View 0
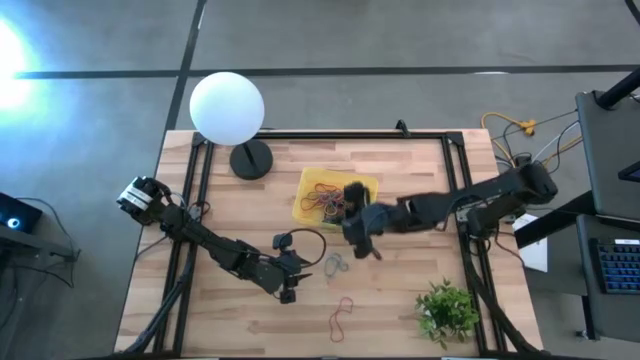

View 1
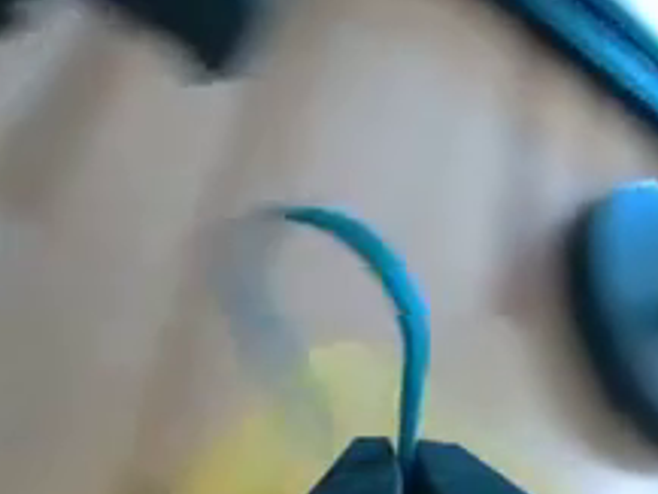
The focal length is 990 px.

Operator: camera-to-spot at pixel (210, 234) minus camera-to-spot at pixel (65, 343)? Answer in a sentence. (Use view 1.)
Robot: The additional distance from the camera to the spot at pixel (210, 234), beyond the spot at pixel (65, 343), is 5.7 cm.
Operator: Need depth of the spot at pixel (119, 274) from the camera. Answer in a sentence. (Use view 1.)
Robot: The scene depth at the spot at pixel (119, 274) is 34.2 cm.
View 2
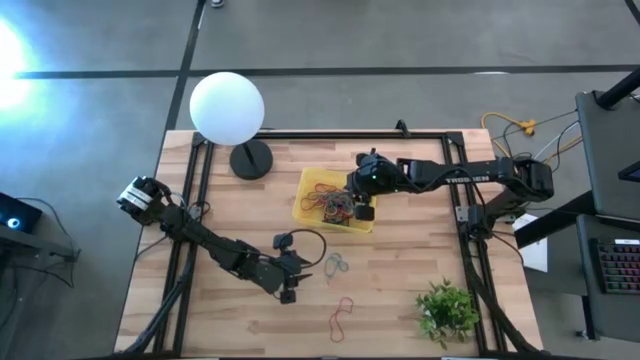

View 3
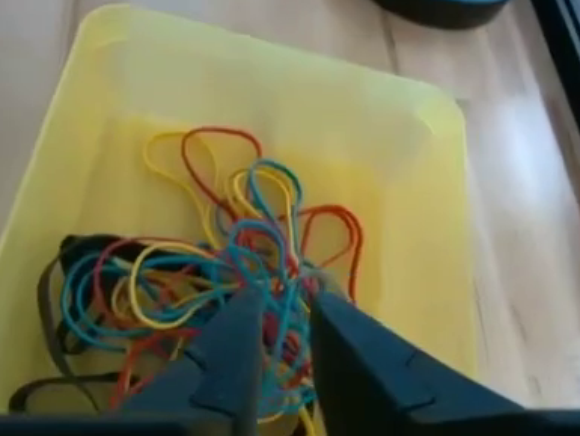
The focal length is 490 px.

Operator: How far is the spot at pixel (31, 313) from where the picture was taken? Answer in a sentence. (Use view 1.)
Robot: The scene depth at the spot at pixel (31, 313) is 31.5 cm.
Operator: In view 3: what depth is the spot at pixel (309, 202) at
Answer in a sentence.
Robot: The camera sees the spot at pixel (309, 202) at a depth of 28.4 cm.
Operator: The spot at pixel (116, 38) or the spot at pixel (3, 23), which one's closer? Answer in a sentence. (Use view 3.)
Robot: For the spot at pixel (3, 23) versus the spot at pixel (116, 38), closer to the camera is the spot at pixel (116, 38).
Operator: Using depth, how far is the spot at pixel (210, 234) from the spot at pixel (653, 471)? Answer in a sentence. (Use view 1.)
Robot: Between the spot at pixel (210, 234) and the spot at pixel (653, 471), the distance is 25.1 cm.
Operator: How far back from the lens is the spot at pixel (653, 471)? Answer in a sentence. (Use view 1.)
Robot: The camera sees the spot at pixel (653, 471) at a depth of 47.2 cm.
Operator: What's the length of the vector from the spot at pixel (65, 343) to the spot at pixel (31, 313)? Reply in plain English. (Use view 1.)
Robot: Straight-line distance, the spot at pixel (65, 343) to the spot at pixel (31, 313): 1.4 cm.
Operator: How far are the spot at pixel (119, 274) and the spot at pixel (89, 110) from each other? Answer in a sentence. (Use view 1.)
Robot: The distance from the spot at pixel (119, 274) to the spot at pixel (89, 110) is 6.5 cm.
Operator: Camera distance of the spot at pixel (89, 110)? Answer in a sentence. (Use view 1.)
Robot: The spot at pixel (89, 110) has a depth from the camera of 36.5 cm.
